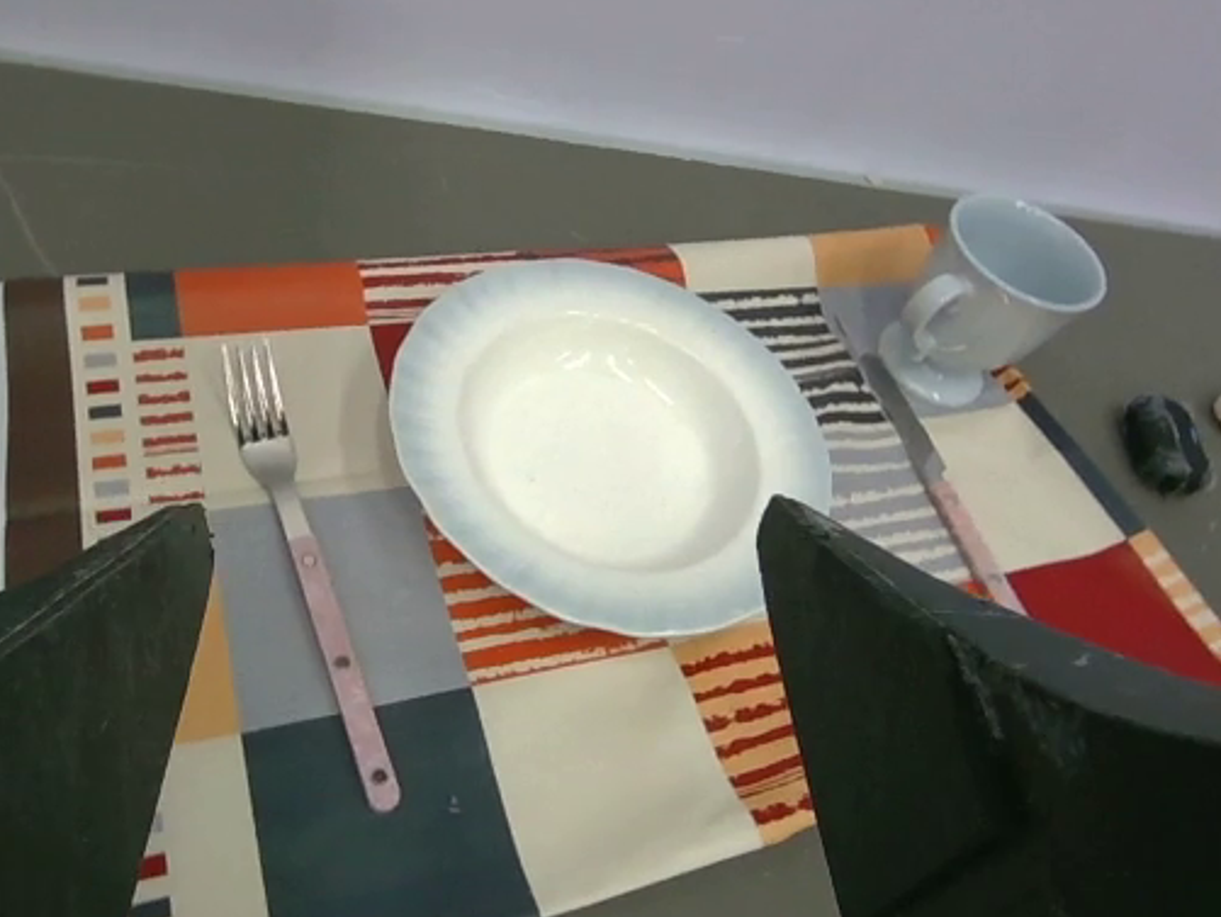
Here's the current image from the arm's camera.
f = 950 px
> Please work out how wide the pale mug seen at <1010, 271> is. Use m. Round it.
~0.08 m
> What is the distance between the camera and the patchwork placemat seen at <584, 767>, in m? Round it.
~0.37 m
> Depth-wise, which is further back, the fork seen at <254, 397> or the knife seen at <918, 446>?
the knife
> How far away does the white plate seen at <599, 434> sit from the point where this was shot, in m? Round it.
~0.46 m
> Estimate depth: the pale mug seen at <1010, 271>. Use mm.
~517 mm
